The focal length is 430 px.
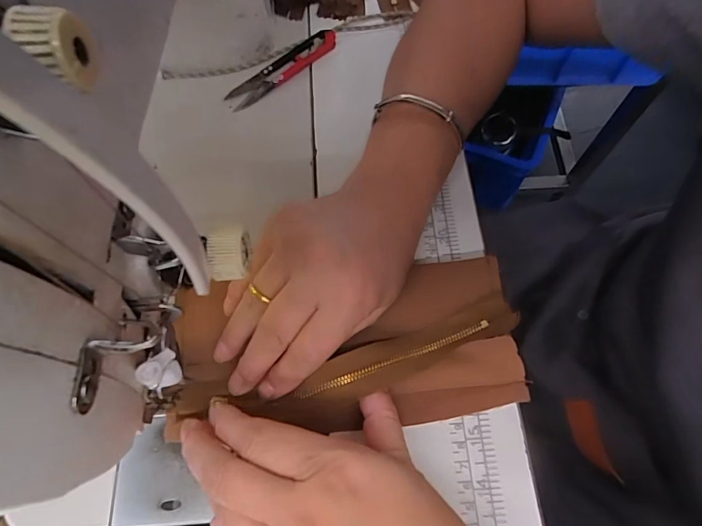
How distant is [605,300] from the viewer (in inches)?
15.50

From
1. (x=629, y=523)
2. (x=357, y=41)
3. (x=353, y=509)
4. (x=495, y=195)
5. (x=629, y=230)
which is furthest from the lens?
(x=495, y=195)

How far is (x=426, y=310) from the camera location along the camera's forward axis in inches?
10.78

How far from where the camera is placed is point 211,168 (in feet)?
1.013

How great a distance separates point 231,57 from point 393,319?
0.251 meters

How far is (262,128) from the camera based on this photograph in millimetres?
333

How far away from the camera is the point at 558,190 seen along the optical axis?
1007 mm

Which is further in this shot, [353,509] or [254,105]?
[254,105]

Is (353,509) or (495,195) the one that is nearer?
(353,509)

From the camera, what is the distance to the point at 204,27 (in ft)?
1.061

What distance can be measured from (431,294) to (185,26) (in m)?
0.265

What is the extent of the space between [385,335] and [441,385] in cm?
4.4

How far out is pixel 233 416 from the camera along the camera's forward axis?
212 millimetres

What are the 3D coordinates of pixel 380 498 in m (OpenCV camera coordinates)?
(0.013, 0.102, 0.185)

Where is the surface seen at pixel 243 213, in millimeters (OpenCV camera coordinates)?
(-80, -36, 317)

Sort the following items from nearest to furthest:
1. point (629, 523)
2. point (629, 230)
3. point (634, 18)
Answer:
point (634, 18)
point (629, 523)
point (629, 230)

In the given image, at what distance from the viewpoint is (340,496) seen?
7.19 inches

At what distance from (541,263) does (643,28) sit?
0.252 meters

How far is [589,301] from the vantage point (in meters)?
0.402

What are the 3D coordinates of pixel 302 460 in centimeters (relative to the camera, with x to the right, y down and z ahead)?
(-2.2, 8.8, 19.1)

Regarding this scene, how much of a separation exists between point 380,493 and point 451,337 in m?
0.105

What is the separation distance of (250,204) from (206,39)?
135mm

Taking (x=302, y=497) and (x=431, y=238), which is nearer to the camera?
(x=302, y=497)
